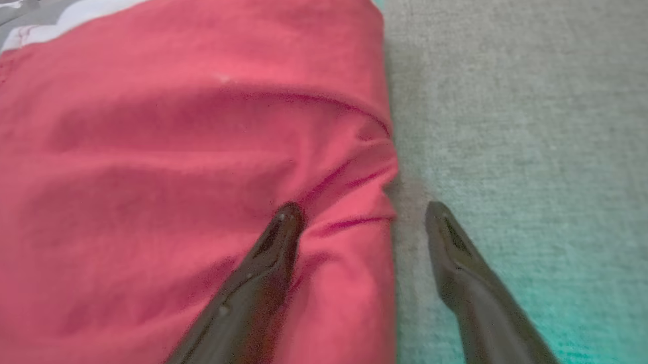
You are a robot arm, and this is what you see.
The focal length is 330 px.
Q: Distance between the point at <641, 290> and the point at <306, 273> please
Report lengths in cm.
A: 8.7 cm
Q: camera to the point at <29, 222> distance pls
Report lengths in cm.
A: 9.1 cm
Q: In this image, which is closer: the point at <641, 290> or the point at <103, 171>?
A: the point at <641, 290>
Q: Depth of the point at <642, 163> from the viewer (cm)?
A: 8.5 cm
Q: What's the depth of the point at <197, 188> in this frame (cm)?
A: 9.5 cm
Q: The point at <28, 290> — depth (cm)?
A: 8.9 cm
